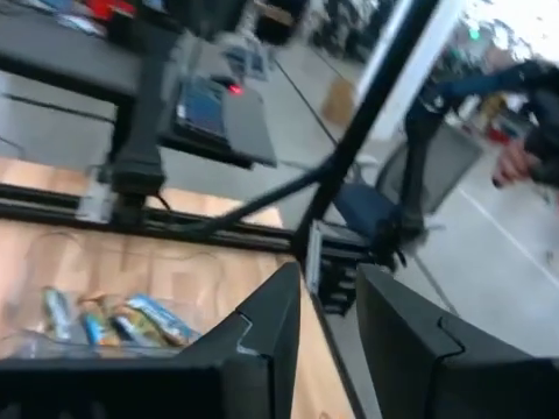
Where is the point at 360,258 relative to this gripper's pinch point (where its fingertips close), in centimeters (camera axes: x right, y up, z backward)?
(18.3, -10.0, -80.2)

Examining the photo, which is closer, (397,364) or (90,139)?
(397,364)

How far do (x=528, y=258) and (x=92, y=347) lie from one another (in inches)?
155.85

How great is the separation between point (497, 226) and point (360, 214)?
266.0 cm

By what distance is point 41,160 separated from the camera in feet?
6.89

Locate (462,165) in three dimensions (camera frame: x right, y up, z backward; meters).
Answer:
(1.012, 0.241, -2.036)

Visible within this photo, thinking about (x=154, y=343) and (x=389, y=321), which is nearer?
(x=389, y=321)

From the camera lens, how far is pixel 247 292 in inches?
28.01

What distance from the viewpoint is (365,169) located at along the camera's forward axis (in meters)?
2.50

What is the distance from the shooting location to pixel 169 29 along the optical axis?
0.65 m

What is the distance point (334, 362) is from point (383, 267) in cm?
36.6

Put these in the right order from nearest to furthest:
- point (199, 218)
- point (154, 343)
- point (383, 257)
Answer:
point (154, 343), point (199, 218), point (383, 257)

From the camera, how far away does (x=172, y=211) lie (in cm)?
79.0

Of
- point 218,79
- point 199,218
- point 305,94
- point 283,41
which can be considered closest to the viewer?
point 283,41

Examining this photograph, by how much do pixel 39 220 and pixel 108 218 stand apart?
0.11 metres

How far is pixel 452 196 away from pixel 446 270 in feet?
5.23

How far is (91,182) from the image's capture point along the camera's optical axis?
76.6 cm

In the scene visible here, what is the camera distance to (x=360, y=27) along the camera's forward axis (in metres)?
5.02

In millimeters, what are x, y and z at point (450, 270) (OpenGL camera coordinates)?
(1272, -456, -2751)

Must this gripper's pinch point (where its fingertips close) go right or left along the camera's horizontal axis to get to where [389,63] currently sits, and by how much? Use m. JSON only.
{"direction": "right", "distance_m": 0.170}

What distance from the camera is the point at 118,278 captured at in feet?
2.07

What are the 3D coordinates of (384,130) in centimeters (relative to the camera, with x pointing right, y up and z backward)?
(118.4, 88.1, -419.4)

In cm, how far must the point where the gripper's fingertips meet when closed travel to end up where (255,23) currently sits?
34.1

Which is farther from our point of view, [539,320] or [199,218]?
[539,320]

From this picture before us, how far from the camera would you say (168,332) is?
0.56 meters

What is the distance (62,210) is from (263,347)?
2.449ft

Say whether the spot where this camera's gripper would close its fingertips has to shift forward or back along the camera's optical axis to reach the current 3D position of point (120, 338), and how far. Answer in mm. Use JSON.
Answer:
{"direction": "forward", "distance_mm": 421}
